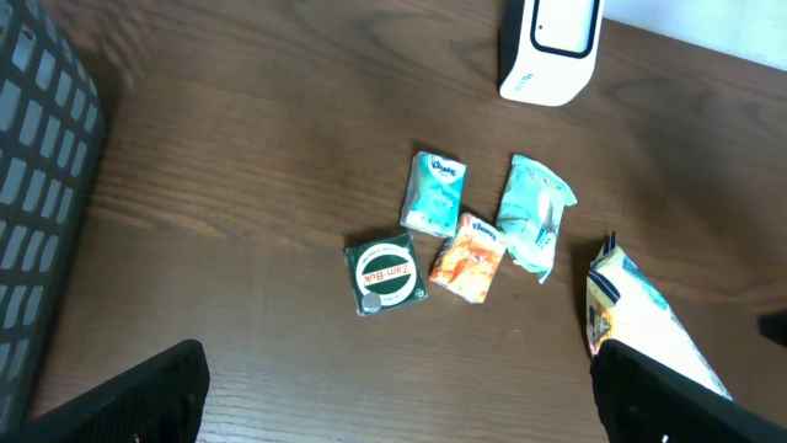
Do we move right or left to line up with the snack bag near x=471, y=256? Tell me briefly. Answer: The snack bag near x=471, y=256 lies to the gripper's right.
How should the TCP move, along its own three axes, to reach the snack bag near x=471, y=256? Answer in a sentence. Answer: Shift 0.070 m to the right, 0.122 m down and 0.253 m forward.
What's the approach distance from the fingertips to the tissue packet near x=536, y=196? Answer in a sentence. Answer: In the gripper's forward direction, the gap from the tips to the tissue packet near x=536, y=196 measures 0.301 m.
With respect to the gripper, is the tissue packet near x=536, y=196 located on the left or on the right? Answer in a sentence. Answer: The lateral correction needed for the tissue packet near x=536, y=196 is to the right.
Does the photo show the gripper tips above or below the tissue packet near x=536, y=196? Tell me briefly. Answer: The gripper tips appear below the tissue packet near x=536, y=196 in the photo.
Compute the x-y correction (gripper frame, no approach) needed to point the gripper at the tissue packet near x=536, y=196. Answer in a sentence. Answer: The gripper should go 0.140 m to the right and 0.080 m down.
